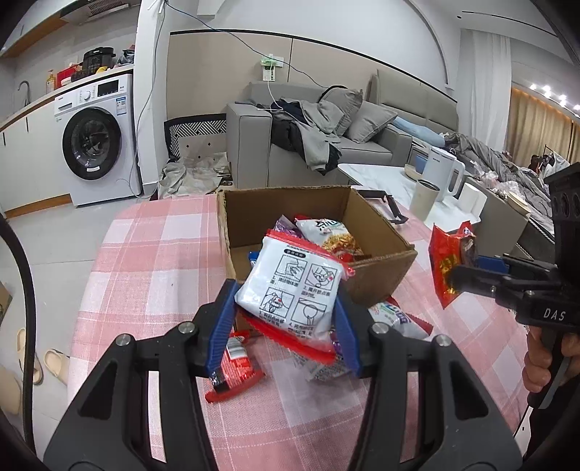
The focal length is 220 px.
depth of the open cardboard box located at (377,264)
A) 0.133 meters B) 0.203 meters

B

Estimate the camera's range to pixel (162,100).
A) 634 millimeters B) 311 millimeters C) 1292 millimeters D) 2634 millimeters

C

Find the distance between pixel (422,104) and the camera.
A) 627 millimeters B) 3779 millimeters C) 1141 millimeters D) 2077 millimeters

D

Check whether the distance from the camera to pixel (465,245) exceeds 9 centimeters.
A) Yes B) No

A

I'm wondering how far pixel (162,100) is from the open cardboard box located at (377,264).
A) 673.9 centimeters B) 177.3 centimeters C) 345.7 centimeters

B

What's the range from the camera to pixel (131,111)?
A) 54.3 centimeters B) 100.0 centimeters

B

